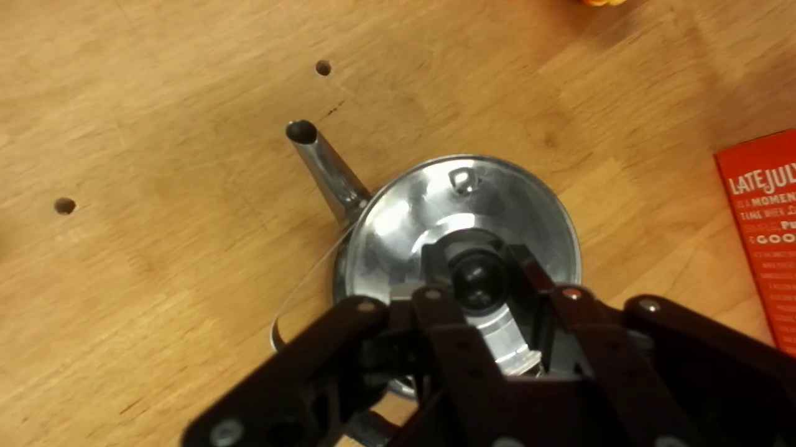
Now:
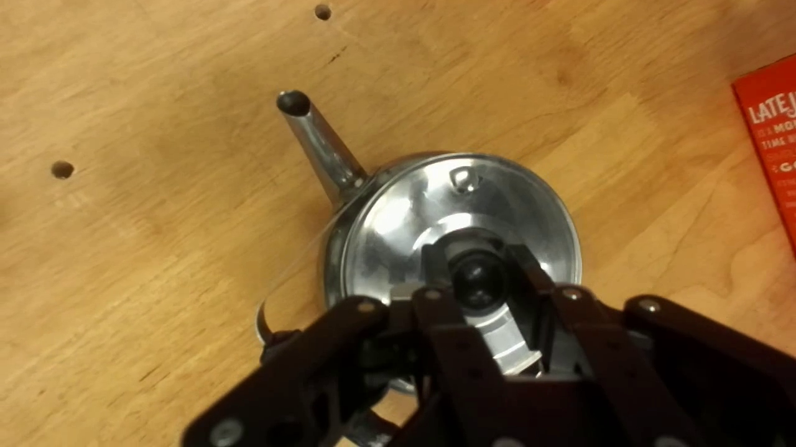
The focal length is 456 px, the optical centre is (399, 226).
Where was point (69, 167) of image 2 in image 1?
[72, 204]
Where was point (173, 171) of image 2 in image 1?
[169, 212]
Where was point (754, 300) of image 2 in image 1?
hidden
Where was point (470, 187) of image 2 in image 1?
moved
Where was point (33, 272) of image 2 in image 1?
[28, 302]
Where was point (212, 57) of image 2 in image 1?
[215, 106]
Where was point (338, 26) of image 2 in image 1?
[337, 81]
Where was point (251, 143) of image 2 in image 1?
[246, 189]
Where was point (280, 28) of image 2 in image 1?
[282, 82]
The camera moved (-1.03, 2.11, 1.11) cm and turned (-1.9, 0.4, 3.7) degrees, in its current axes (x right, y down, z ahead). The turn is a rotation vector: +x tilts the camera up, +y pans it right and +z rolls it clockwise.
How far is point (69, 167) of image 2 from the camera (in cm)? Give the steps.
Same point in image 1: (72, 204)
Lens distortion: small
Corrected for the turn = (72, 204) rotated by (1.9, -0.4, -3.7) degrees = (65, 210)
Shift in y = 210 - 167 = 43 px
Pixels from centre = 210 - 226 = -16 px
Depth = (focal length * move down - pixels from centre * move ahead) / shift = (456 * 2.11 - (-16) * 1.11) / 43 = (962.16 - (-17.76)) / 43 = 979.92 / 43 = 22.8 cm
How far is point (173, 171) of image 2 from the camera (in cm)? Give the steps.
Same point in image 1: (169, 212)
Lens distortion: small
Corrected for the turn = (169, 212) rotated by (1.9, -0.4, -3.7) degrees = (164, 212)
Shift in y = 212 - 171 = 41 px
Pixels from centre = 212 - 226 = -14 px
Depth = (focal length * move down - pixels from centre * move ahead) / shift = (456 * 2.11 - (-14) * 1.11) / 41 = (962.16 - (-15.54)) / 41 = 977.7 / 41 = 23.8 cm
